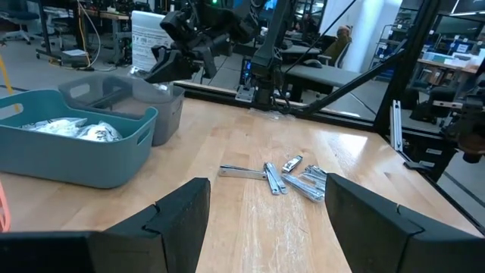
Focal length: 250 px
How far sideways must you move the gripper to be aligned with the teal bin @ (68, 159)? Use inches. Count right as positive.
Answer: -8.8
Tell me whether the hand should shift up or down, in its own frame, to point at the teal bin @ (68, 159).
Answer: down
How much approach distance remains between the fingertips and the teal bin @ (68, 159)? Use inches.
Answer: 6.7
